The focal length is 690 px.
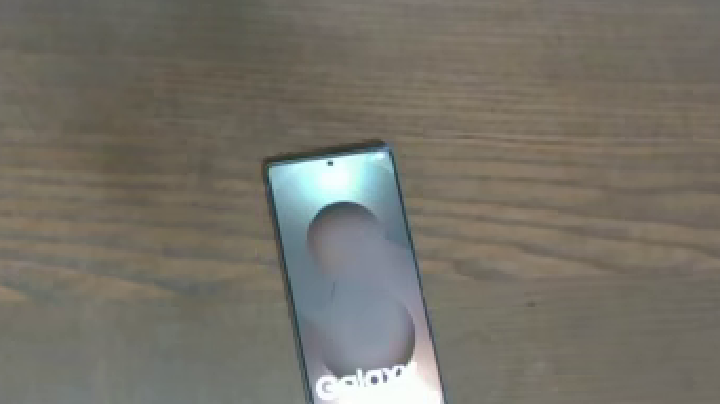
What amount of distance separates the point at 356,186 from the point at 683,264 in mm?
223

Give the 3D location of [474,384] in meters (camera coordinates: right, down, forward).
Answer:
(0.066, 0.106, 0.399)

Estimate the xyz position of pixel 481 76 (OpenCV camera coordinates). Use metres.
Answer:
(0.075, -0.079, 0.451)

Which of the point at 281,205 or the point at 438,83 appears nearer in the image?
the point at 281,205

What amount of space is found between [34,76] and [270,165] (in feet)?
0.462

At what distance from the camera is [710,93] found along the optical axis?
0.498 metres

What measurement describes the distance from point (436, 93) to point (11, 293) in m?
0.275

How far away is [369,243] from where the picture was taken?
39.2 centimetres

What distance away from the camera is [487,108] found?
0.446 metres

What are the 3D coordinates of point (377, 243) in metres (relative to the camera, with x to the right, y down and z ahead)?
(0.009, 0.024, 0.393)

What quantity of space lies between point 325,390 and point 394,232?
98 mm

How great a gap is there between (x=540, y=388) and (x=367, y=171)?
0.538 feet

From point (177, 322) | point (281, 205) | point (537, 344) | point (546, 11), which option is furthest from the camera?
point (546, 11)

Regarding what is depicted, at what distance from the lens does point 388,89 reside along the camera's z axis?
1.412 ft

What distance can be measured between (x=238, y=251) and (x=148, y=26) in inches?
5.64

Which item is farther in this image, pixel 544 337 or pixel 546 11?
pixel 546 11

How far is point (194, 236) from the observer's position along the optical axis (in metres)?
0.375

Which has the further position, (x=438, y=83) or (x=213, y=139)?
(x=438, y=83)

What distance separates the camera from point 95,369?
343 millimetres

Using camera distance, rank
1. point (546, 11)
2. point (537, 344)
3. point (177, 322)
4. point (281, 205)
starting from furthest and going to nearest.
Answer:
point (546, 11) → point (537, 344) → point (281, 205) → point (177, 322)

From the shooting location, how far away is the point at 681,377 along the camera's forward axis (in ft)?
1.434

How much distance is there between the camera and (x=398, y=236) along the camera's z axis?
15.64 inches

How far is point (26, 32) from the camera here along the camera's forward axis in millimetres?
377
